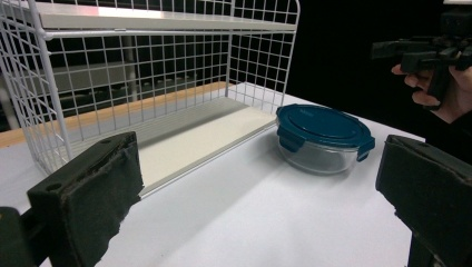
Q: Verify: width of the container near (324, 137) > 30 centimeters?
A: no
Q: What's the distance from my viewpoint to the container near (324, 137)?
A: 13.8 inches
